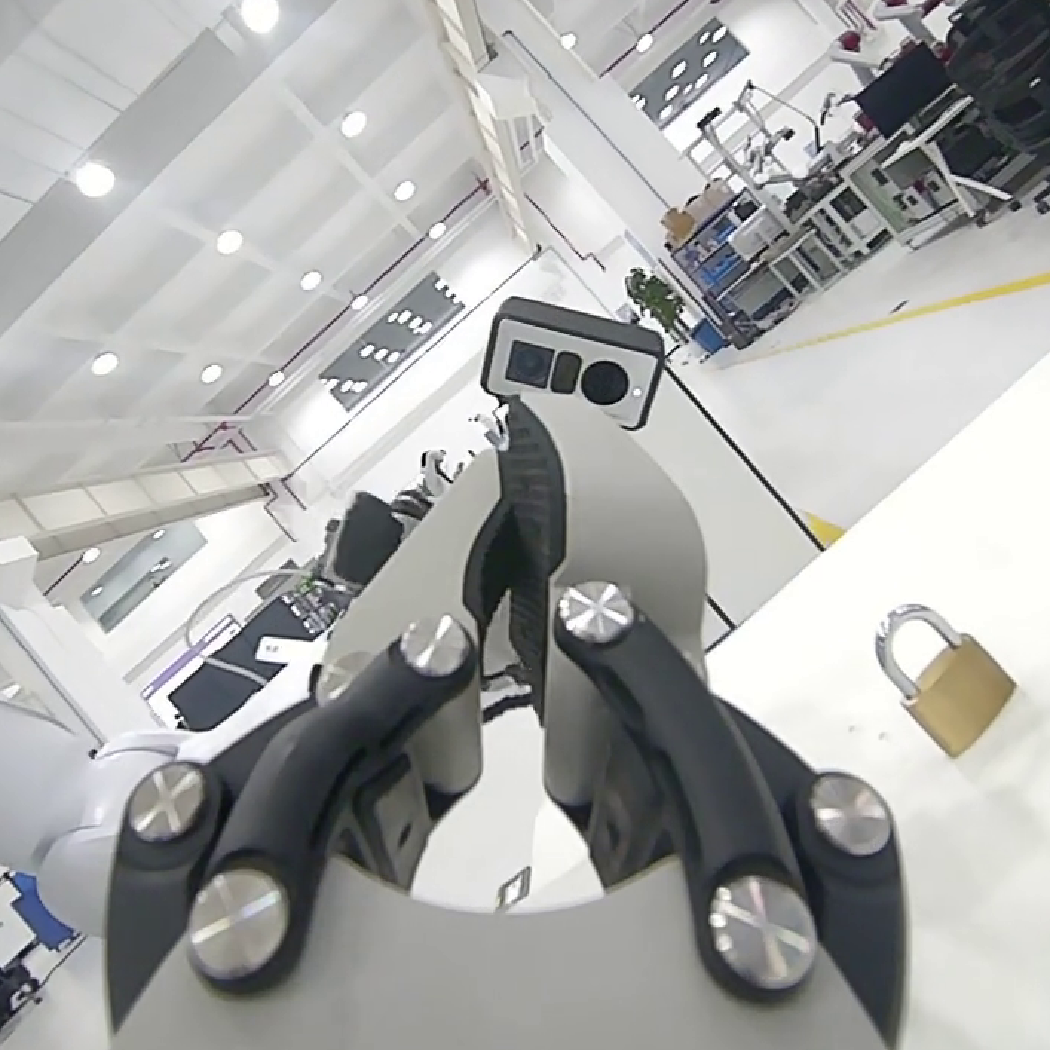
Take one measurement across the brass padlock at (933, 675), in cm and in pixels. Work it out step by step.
Real span ~ 4.3 cm
Edges: (904, 704), (973, 639)
Apparent span = sqrt((973 - 904)**2 + (704 - 639)**2) = 95 px
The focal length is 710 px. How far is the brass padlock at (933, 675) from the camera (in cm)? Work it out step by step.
Distance from the camera = focal length * real span / apparent span = 710 * 4.3 / 95 = 32.1 cm
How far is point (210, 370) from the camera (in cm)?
593.6
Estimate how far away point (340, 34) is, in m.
4.144
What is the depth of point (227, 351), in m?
5.864
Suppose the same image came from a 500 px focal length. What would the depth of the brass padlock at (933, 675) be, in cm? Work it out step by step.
Distance from the camera = focal length * real span / apparent span = 500 * 4.3 / 95 = 22.6 cm
